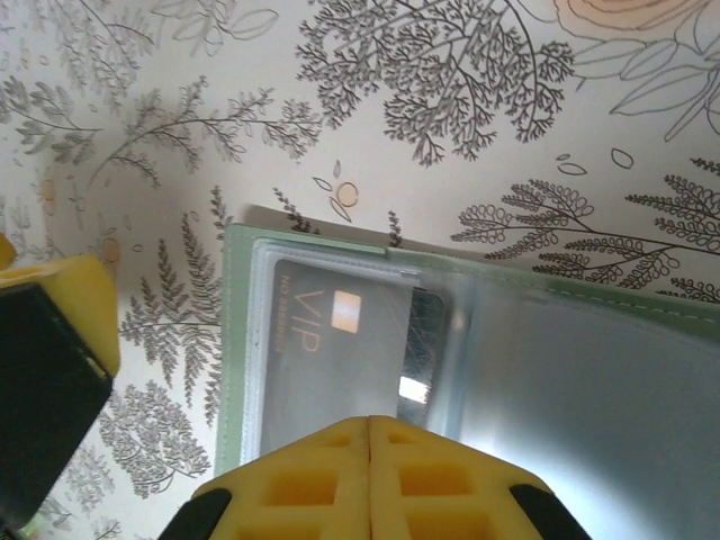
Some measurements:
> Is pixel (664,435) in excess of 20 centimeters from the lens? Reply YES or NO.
NO.
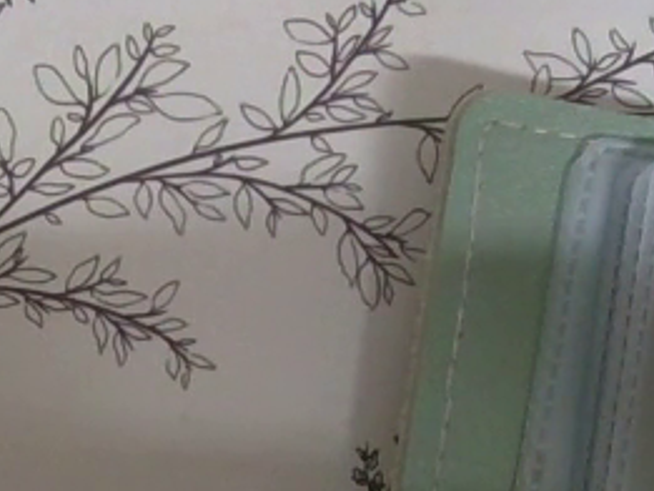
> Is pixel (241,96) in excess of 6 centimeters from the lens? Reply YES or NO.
YES.
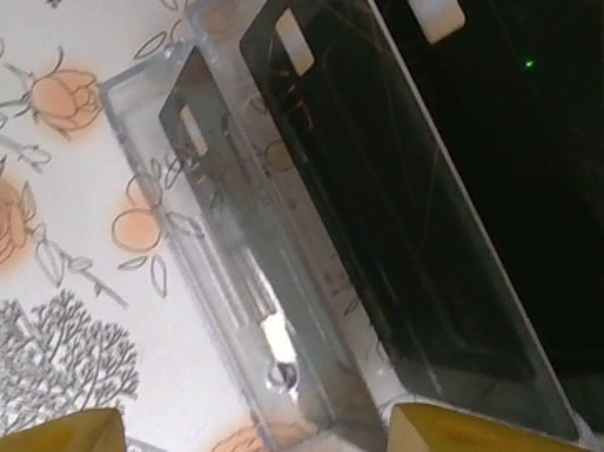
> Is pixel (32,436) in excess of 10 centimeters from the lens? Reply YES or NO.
NO.
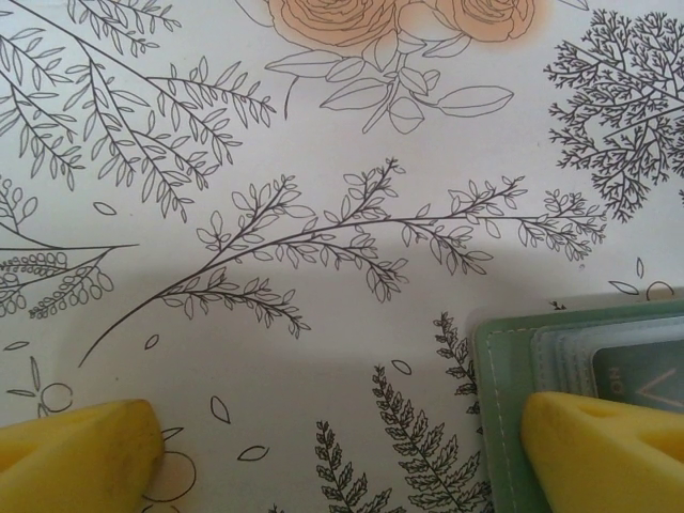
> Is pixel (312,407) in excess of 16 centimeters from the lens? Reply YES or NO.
NO.
